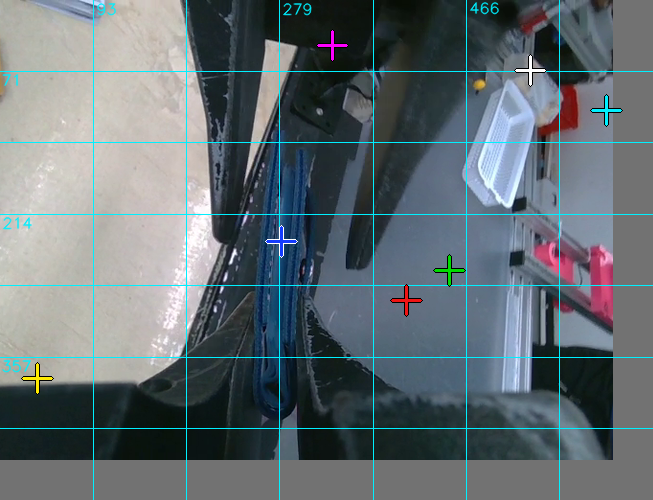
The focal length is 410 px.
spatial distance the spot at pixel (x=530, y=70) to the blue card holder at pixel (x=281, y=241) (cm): 91
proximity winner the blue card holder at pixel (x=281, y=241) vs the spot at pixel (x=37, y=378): blue card holder at pixel (x=281, y=241)
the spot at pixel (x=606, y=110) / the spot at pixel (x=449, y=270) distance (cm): 261
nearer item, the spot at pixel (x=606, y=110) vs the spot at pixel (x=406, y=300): spot at pixel (x=406, y=300)
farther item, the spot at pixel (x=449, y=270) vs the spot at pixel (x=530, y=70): spot at pixel (x=530, y=70)
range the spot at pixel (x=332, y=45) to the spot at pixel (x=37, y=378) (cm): 33
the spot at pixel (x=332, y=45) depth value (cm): 15
